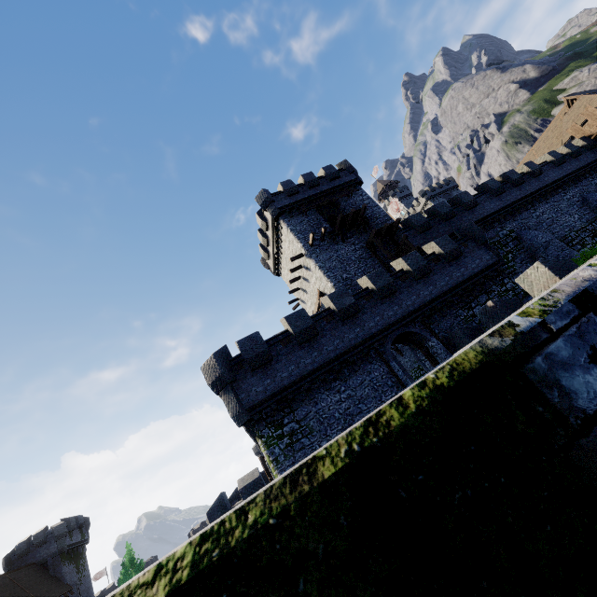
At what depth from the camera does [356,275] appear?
25875mm

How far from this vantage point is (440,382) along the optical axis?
779 millimetres

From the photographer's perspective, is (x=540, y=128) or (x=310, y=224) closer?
(x=310, y=224)

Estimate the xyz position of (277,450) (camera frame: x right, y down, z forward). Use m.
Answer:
(-1.03, 7.45, 14.67)

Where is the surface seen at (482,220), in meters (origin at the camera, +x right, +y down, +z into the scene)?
(16.69, -7.06, 27.05)

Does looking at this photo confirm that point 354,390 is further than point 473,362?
Yes

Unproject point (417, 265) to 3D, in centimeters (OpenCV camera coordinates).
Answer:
(784, -218, 1969)

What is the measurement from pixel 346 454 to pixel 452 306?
21.0m

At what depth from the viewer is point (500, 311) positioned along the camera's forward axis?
13656 mm

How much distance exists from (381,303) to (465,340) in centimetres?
494

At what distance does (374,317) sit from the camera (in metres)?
18.1

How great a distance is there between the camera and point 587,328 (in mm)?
864

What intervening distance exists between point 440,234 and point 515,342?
28.1 metres

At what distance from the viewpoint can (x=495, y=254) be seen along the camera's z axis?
69.4 ft

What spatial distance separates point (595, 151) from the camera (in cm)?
3341

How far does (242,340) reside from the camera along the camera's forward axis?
16406mm

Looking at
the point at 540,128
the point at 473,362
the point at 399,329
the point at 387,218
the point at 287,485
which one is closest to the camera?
the point at 287,485

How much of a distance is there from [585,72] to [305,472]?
371 ft

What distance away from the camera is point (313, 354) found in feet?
55.0

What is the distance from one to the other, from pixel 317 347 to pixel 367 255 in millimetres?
13227

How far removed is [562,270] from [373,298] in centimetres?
931

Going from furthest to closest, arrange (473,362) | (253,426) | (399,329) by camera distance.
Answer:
(399,329) > (253,426) > (473,362)

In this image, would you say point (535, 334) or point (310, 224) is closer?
point (535, 334)
